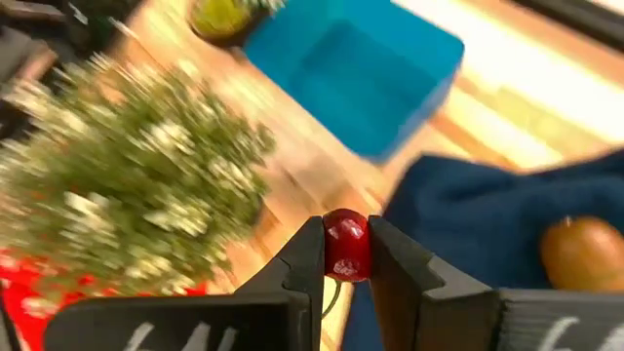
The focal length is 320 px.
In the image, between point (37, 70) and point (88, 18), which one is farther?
point (37, 70)

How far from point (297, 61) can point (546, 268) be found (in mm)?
319

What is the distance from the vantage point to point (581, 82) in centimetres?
27.1

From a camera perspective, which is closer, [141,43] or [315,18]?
[315,18]

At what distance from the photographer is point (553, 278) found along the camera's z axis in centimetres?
22.4

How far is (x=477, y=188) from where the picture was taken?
265 mm

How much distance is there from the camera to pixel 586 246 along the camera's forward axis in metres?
0.210

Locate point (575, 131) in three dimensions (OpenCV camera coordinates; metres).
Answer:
(0.217, -0.039, 0.265)

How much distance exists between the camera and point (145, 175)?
191 millimetres

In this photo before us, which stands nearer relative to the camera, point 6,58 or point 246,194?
point 246,194

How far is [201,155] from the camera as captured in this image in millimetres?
199

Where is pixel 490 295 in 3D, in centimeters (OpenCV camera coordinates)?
(2.1, 1.5, 3.9)

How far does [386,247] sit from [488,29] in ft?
1.048

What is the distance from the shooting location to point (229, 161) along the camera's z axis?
0.212 m

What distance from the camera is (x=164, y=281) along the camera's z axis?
7.93 inches

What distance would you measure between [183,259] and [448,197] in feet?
0.687

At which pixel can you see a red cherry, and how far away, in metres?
[347, 243], 0.092 metres

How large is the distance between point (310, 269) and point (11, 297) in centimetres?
59.9
